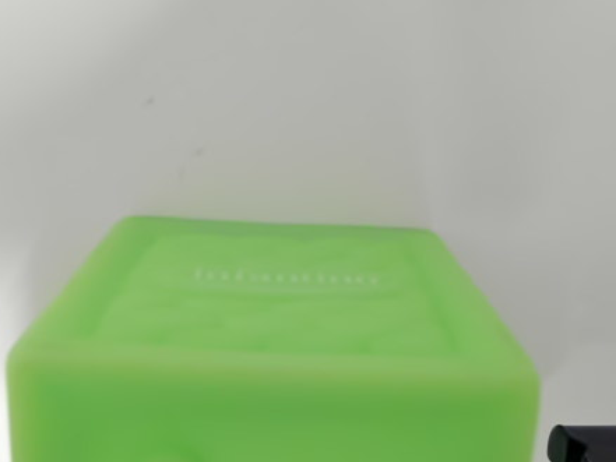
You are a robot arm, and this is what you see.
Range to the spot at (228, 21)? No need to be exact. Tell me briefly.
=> Looks like 11 cm.
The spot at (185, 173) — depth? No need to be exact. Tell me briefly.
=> I'd estimate 11 cm.
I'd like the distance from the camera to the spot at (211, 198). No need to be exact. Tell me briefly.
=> I'd say 11 cm.
